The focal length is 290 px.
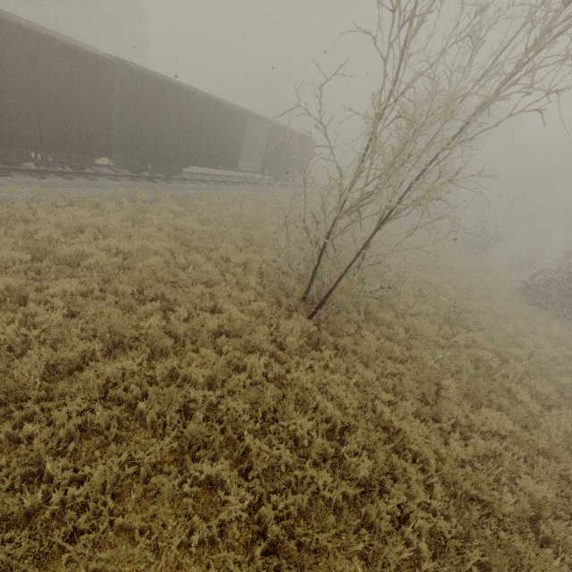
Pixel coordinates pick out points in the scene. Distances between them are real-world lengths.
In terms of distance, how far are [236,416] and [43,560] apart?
2.85 metres

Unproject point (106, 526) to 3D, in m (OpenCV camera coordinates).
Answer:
(-2.20, 2.96, 3.51)

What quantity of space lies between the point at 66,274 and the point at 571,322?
24.9 m

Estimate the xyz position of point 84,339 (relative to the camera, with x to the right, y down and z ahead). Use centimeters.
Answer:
(-403, 106, 572)

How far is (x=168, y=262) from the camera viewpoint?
952 centimetres

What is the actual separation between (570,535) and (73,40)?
783 inches

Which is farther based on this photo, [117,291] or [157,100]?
[157,100]

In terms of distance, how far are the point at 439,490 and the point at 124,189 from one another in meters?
16.0

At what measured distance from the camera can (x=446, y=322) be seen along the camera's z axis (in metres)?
11.8

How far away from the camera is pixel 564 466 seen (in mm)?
6656

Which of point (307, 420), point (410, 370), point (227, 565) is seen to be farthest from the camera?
point (410, 370)

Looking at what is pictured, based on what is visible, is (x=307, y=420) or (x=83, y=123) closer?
(x=307, y=420)

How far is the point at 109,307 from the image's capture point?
6.53 m

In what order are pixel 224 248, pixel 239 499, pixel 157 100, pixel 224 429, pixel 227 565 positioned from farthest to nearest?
1. pixel 157 100
2. pixel 224 248
3. pixel 224 429
4. pixel 239 499
5. pixel 227 565

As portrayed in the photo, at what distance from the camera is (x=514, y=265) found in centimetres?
2903

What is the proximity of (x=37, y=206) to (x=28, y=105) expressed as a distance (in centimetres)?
359

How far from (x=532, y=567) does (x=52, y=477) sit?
23.8 feet

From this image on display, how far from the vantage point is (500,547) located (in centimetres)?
483

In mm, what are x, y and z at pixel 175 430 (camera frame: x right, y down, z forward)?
(-1743, 2279, 4516)

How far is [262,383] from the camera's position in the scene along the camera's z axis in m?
6.45

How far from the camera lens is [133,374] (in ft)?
18.1

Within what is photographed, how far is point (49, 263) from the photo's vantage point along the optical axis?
7.53m

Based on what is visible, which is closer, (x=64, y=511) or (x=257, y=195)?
(x=64, y=511)
